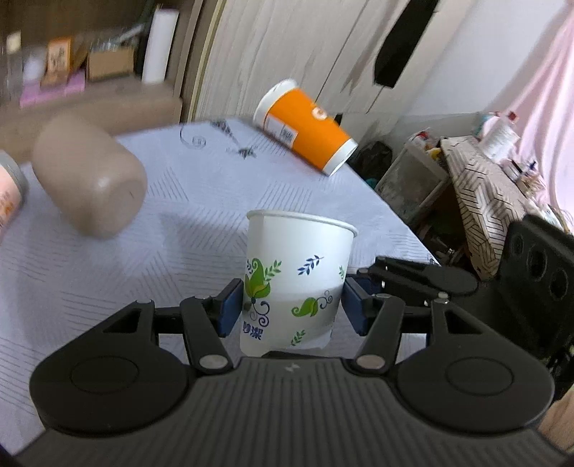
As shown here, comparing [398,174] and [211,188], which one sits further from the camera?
[398,174]

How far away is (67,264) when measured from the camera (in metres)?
0.158

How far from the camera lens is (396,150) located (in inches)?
52.30

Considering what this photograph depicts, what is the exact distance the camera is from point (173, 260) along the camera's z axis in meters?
0.205

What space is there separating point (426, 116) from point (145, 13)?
50.54 inches

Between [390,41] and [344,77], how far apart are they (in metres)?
0.198

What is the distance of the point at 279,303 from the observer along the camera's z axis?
0.126m

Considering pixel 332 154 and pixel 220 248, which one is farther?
pixel 332 154

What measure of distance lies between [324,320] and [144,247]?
0.516ft

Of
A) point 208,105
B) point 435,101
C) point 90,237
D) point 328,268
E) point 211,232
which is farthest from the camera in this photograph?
point 435,101

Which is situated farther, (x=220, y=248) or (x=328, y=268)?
(x=220, y=248)

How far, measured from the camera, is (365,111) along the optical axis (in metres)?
0.998

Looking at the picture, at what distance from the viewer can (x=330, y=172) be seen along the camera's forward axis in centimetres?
35.1

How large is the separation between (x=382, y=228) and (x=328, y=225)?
0.775ft

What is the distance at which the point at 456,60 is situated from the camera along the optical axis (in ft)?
3.084

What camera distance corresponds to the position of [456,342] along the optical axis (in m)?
0.059

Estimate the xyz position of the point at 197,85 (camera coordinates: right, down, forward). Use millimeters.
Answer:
(-196, -290, 494)

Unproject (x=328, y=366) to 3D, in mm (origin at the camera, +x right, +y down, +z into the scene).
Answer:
(9, 35, 57)

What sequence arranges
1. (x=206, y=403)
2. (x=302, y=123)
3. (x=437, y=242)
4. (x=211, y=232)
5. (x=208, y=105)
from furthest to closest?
1. (x=437, y=242)
2. (x=208, y=105)
3. (x=302, y=123)
4. (x=211, y=232)
5. (x=206, y=403)

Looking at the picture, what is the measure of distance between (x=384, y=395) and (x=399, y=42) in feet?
2.602

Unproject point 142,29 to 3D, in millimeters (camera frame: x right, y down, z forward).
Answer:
(-370, -481, 465)

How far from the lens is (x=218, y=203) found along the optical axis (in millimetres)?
263

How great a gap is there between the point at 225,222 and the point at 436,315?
0.207 m
